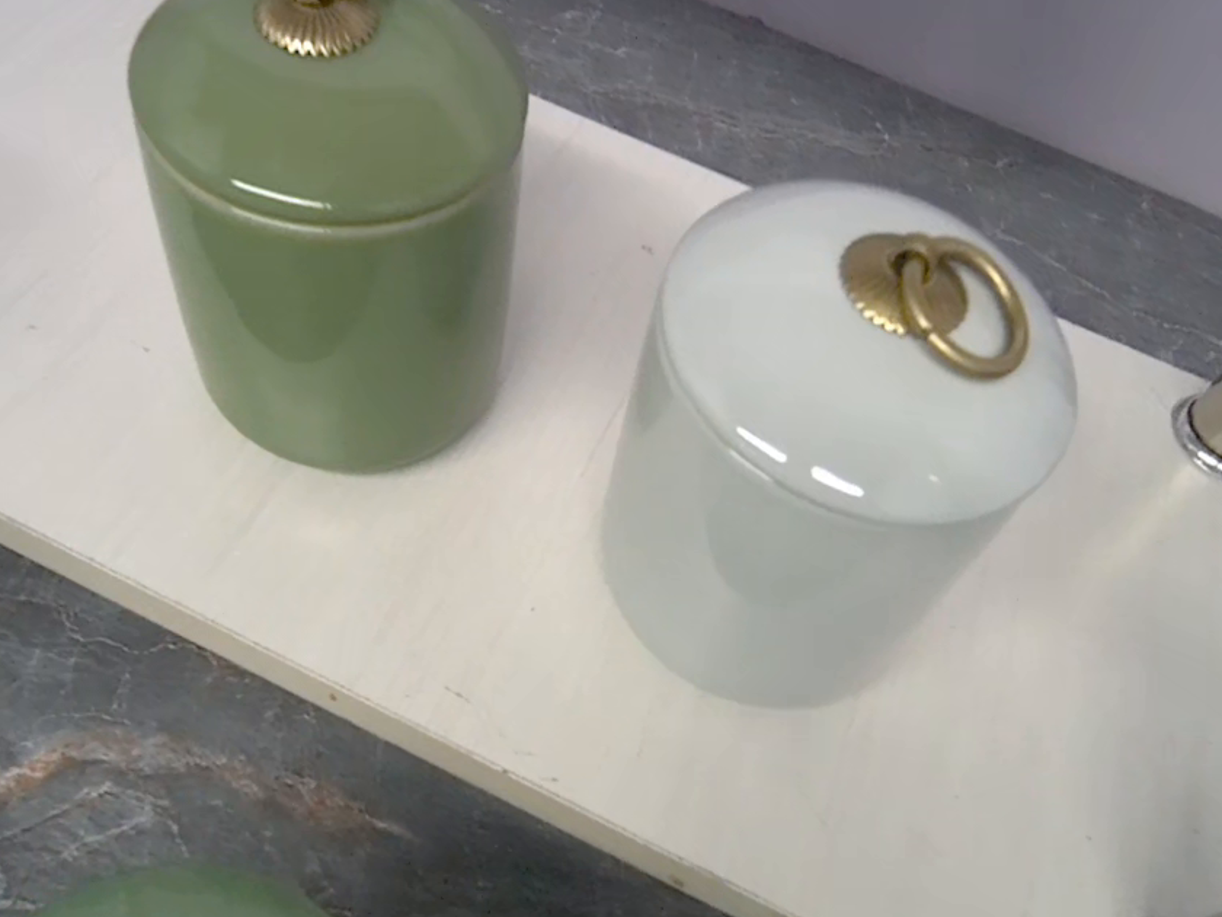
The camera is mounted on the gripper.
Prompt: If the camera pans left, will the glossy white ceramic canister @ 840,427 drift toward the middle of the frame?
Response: no

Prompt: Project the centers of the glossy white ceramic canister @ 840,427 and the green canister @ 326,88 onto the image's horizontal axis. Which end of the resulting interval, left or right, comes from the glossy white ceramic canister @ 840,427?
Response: right

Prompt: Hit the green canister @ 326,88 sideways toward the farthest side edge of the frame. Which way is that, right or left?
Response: right

